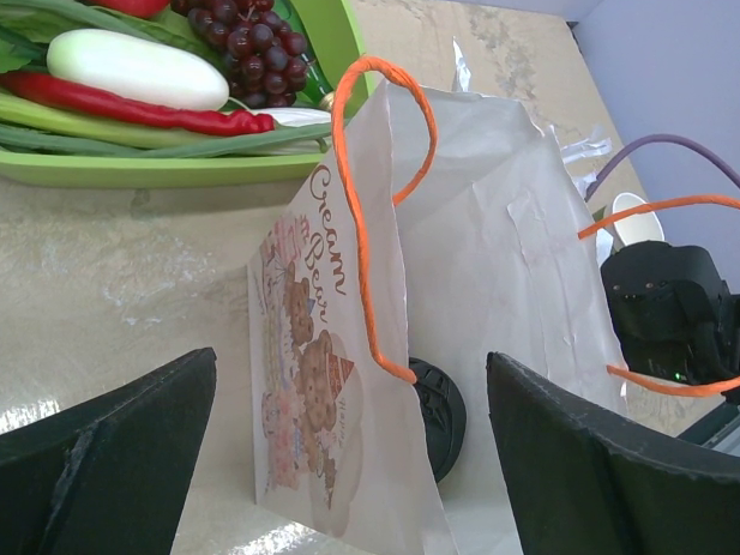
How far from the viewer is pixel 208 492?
36.7 centimetres

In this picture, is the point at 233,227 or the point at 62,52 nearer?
the point at 62,52

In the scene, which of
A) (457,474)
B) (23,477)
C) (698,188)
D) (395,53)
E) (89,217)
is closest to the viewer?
(23,477)

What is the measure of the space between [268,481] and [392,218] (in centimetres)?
26.2

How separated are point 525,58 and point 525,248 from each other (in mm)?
591

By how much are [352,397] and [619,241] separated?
43.4 centimetres

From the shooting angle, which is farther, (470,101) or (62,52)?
(62,52)

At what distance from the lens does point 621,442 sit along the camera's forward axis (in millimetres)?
76

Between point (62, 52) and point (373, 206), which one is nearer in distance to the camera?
point (373, 206)

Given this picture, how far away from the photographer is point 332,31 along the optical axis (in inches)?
19.52

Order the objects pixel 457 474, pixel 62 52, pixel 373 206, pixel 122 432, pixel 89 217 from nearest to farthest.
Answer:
1. pixel 122 432
2. pixel 373 206
3. pixel 457 474
4. pixel 62 52
5. pixel 89 217

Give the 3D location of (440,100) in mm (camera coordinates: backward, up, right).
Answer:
(-238, 90, 36)

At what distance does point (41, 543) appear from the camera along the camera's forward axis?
6.9 centimetres

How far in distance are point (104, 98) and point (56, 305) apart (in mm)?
162

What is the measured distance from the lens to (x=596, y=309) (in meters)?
0.250

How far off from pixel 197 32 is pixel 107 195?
0.163 metres

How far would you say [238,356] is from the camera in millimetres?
410

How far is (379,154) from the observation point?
0.210 metres

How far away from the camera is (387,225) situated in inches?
7.81

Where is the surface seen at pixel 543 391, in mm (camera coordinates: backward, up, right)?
(-106, -26, 40)

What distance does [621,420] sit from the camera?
3.55 inches

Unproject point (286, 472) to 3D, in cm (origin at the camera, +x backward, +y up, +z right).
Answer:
(-32.1, -13.5, -5.8)

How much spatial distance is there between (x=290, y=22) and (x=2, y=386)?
40.9 cm
